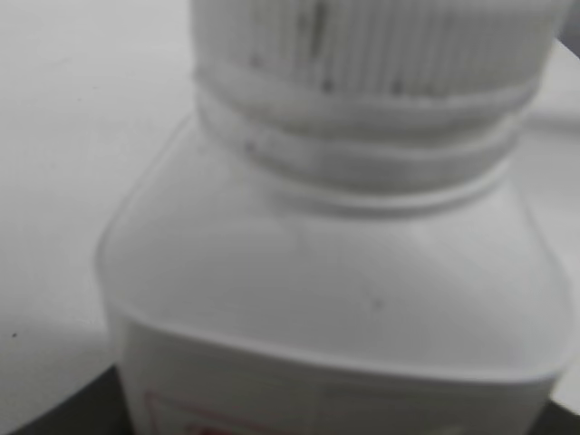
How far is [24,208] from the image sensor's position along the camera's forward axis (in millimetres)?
223

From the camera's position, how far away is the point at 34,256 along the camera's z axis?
208 mm

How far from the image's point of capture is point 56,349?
18.1 cm
